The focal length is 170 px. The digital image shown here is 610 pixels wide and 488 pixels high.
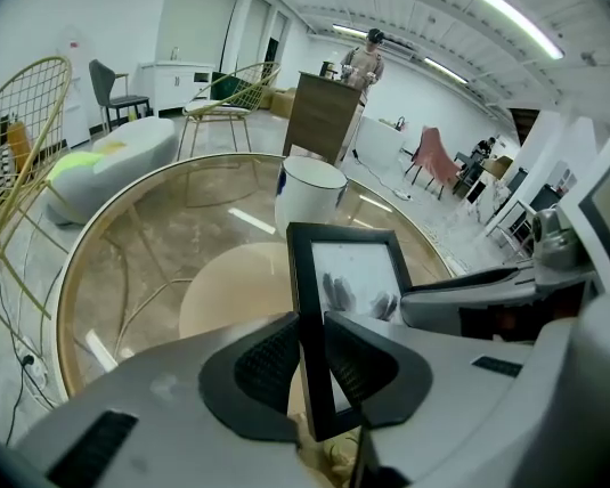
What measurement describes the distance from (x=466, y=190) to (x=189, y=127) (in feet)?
17.455

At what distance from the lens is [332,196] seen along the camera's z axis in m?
0.166

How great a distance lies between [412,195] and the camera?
5.931 ft

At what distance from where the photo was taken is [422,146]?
192.5 cm

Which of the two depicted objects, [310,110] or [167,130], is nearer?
[167,130]

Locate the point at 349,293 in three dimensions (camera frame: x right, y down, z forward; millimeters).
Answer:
(33, 37, 124)

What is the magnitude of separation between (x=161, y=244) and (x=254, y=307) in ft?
0.812

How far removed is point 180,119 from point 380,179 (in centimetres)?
272.6

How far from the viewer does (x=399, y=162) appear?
3.007 metres

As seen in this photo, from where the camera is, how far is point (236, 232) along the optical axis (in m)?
0.457

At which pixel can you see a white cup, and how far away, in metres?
(309, 189), 0.154 metres

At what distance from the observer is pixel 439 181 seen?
1988mm

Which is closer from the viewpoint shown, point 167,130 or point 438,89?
point 167,130

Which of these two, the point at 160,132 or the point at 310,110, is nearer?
the point at 160,132

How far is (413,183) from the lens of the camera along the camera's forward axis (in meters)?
2.161

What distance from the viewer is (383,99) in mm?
3650

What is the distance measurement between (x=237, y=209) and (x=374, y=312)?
15.98 inches

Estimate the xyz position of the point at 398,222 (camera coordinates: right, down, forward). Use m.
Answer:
(0.225, -0.048, 0.382)
